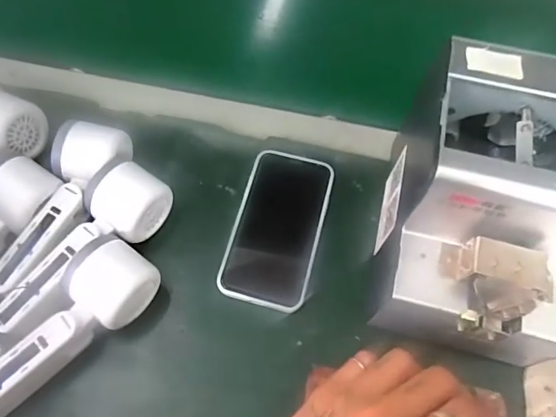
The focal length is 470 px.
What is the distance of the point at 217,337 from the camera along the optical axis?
0.371 m

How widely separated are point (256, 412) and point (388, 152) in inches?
10.25

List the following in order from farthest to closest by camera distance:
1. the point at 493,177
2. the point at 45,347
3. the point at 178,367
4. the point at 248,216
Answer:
the point at 248,216 → the point at 178,367 → the point at 45,347 → the point at 493,177

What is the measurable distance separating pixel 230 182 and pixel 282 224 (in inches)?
2.66

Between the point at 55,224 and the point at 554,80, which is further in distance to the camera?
the point at 55,224

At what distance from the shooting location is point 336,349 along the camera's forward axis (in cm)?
37.9

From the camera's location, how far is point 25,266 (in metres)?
0.347

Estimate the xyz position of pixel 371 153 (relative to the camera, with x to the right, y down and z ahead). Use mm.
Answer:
(88, -52, 457)

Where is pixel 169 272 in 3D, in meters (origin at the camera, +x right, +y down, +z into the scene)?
(-0.093, 0.055, 0.392)

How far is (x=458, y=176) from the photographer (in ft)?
0.947

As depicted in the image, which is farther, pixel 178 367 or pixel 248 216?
pixel 248 216

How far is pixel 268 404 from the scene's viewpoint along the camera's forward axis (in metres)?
0.356

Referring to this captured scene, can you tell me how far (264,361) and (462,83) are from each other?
9.76 inches

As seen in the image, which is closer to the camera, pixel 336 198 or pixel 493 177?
pixel 493 177

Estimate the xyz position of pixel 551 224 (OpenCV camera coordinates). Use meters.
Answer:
(0.182, 0.011, 0.331)

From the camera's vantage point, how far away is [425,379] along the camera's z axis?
28.8cm

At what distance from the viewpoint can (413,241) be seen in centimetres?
33.7

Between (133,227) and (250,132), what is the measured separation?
157 millimetres

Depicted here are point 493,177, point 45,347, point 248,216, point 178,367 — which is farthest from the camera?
point 248,216

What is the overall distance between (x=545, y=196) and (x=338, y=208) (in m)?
0.176

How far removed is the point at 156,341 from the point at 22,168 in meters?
0.181

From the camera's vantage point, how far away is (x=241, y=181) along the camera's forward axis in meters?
0.440

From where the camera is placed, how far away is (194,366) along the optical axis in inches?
14.15
